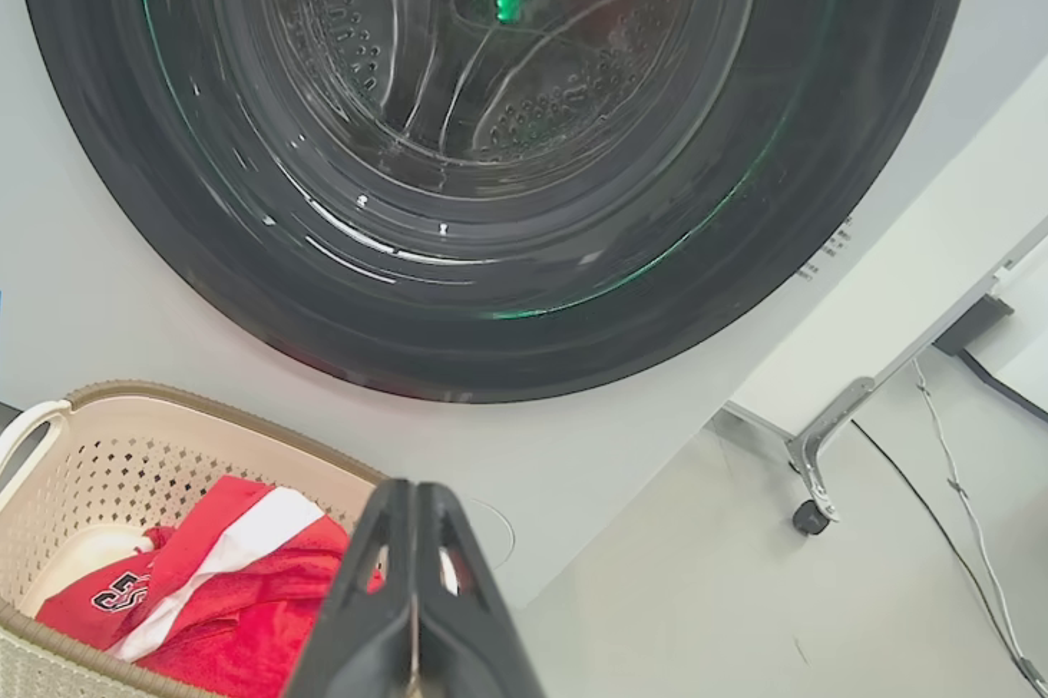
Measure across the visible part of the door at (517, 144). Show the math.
Real size ≈ 46.6 cm
Opposite edges: (79, 144), (899, 144)
Size in pixels = 899 − 79 = 820 px
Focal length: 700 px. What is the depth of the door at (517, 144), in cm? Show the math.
Distance from the camera = focal length × real size / size in pixels = 700 × 46.6 / 820 = 39.8 cm
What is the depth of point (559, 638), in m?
0.71
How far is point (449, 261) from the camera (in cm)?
44.3
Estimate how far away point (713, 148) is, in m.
0.39
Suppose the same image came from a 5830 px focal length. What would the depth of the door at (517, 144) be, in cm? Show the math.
Distance from the camera = focal length × real size / size in pixels = 5830 × 46.6 / 820 = 331.3 cm
